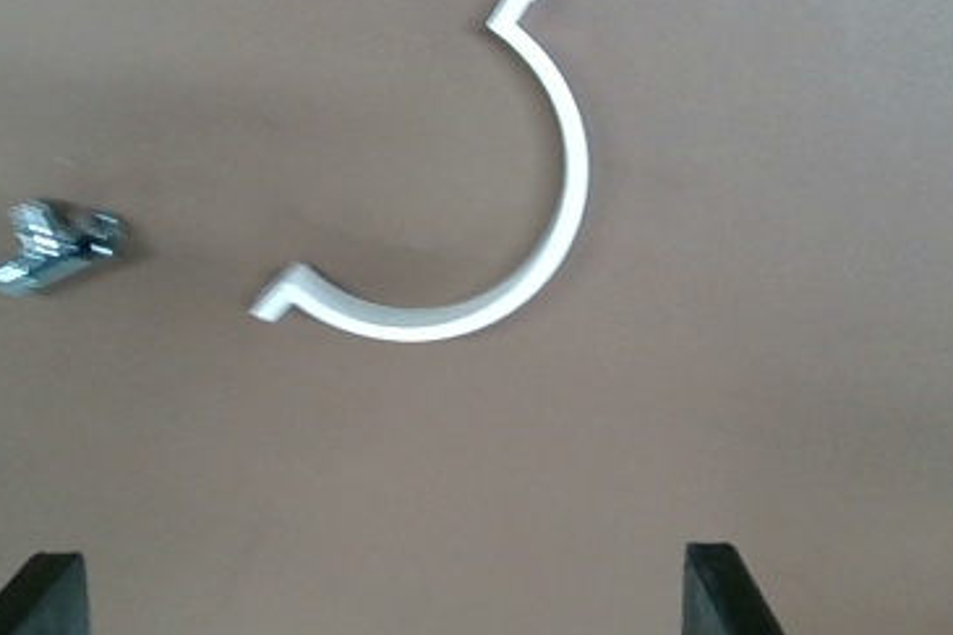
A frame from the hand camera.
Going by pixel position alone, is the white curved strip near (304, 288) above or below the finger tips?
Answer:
above
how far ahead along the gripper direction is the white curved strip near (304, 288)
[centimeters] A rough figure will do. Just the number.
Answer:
30
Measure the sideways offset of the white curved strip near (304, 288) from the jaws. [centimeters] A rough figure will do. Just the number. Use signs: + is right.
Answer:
-6
